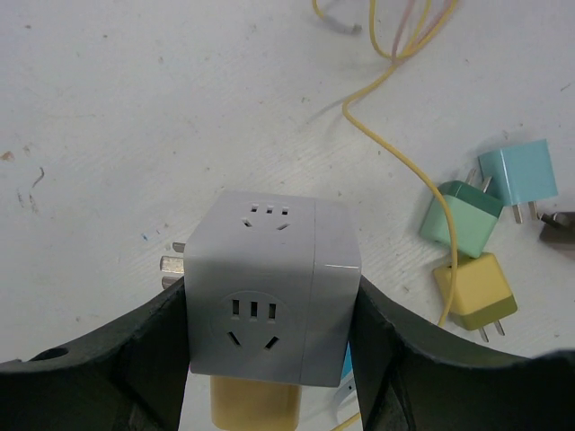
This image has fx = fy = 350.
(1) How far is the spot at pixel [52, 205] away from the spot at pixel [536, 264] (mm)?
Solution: 370 mm
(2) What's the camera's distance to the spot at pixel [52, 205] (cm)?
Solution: 25.7 cm
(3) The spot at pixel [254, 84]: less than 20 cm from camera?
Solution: no
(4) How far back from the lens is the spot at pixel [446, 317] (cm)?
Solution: 25.5 cm
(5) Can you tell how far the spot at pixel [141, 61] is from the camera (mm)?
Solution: 263 mm
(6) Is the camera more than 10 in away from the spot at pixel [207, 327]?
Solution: no
